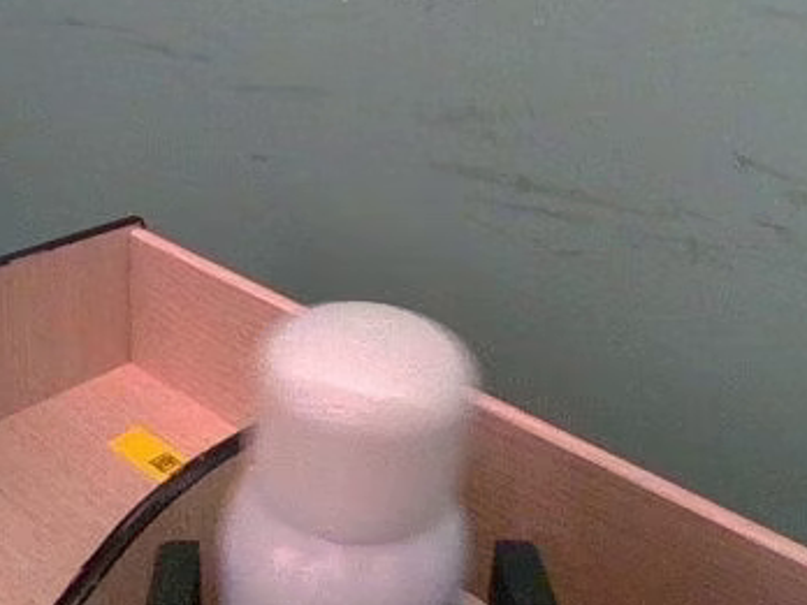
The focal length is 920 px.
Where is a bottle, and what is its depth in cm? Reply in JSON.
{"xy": [344, 538], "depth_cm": 14.3}
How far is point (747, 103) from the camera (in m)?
0.260
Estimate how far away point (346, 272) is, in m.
0.364
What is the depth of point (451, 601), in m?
0.156
